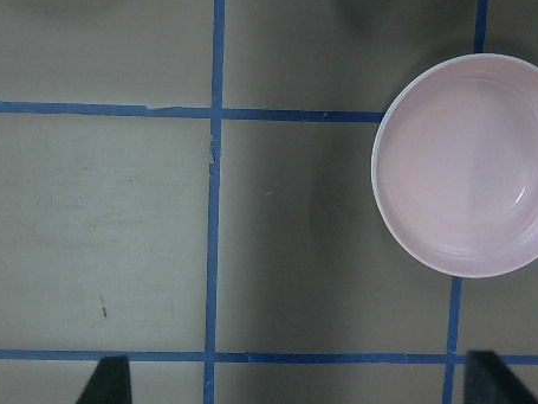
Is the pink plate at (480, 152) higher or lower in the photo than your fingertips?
The pink plate at (480, 152) is higher in the photo.
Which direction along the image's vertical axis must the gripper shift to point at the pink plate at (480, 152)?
Up in the wrist-cam view.
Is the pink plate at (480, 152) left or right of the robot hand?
Should be right.
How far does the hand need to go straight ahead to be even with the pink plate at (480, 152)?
Close to 362 mm.
